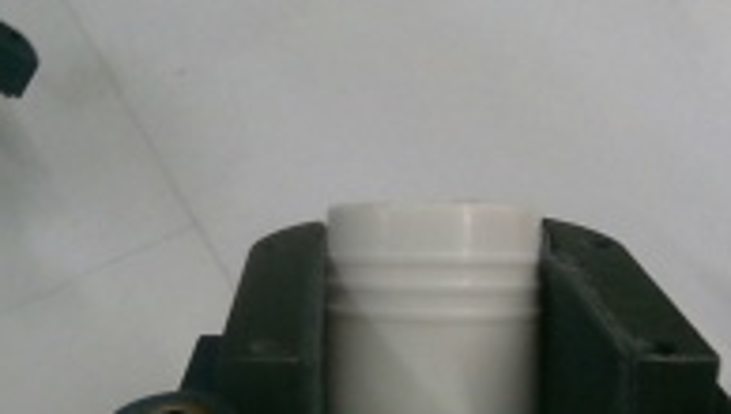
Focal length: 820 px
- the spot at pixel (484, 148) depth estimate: 312 mm
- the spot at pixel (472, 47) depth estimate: 347 mm
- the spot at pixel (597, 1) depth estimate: 365 mm
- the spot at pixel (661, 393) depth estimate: 69 mm
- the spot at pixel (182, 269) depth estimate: 279 mm
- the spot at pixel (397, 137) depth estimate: 315 mm
